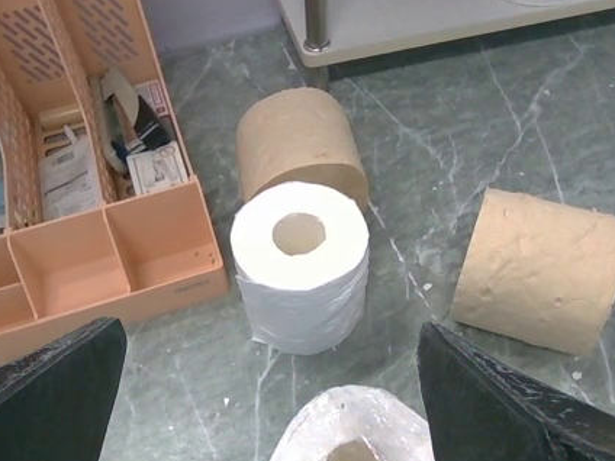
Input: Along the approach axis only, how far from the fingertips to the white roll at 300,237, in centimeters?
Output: 22.3 centimeters
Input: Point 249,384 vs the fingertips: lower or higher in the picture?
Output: lower
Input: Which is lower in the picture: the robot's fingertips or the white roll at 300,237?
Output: the robot's fingertips
